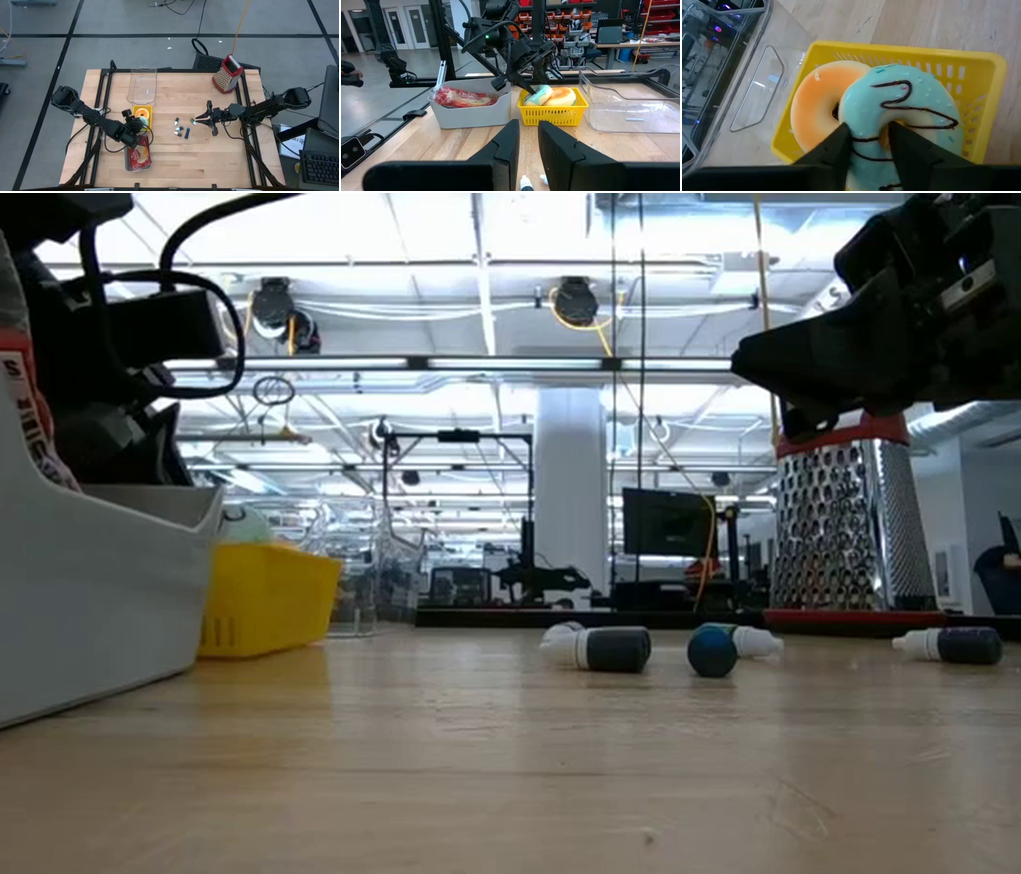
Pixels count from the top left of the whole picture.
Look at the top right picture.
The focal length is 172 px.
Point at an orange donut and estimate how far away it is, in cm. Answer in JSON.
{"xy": [817, 106], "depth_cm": 12.9}
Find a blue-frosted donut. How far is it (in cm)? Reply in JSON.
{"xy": [904, 101], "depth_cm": 9.0}
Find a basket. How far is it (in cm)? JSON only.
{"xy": [979, 58], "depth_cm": 9.4}
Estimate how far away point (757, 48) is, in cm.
33.3
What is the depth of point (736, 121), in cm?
29.8
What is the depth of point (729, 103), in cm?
32.8
